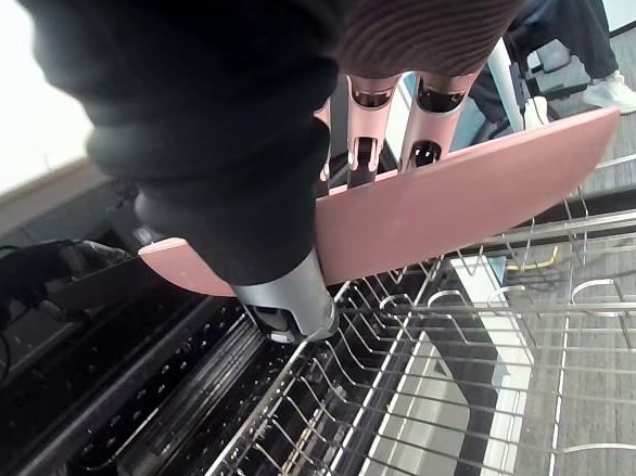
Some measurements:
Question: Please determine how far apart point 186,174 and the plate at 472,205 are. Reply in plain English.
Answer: It's about 8.6cm.

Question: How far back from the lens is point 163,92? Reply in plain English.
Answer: Around 4.3cm.

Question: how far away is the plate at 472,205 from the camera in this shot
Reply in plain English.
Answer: That's 10.4cm.

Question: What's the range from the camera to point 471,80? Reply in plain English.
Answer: Around 9.9cm.

